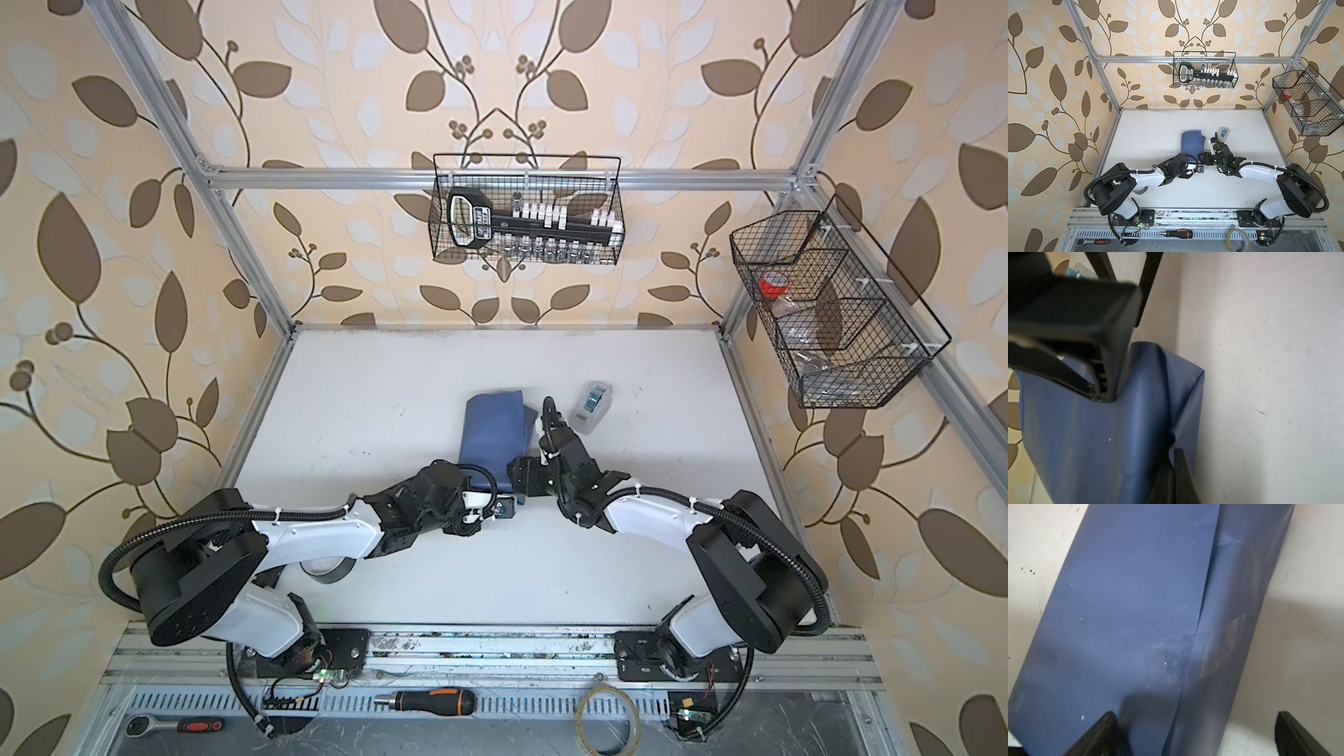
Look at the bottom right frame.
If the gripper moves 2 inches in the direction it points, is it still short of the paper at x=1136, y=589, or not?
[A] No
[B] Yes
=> A
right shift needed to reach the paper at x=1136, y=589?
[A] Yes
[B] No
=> B
